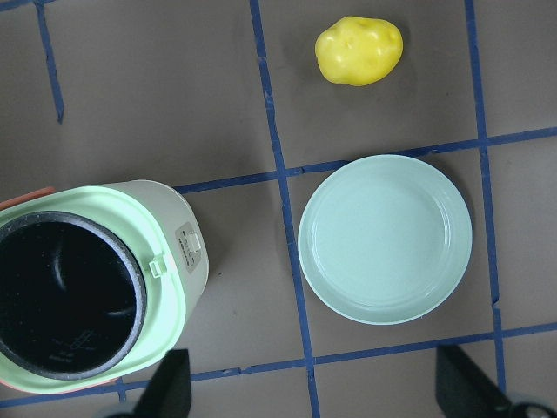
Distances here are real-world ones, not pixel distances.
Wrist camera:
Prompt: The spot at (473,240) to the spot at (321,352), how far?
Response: As the crow flies, the spot at (473,240) to the spot at (321,352) is 234 mm.

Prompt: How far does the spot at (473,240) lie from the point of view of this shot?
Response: The estimated depth of the spot at (473,240) from the camera is 489 mm.

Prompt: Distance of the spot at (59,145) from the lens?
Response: In camera coordinates, the spot at (59,145) has a depth of 481 mm.

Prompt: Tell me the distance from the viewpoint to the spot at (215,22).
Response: The spot at (215,22) has a depth from the camera of 459 mm.

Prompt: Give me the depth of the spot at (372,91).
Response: In camera coordinates, the spot at (372,91) has a depth of 467 mm.

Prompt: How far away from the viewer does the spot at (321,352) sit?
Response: From the viewpoint of this photo, the spot at (321,352) is 512 mm away.

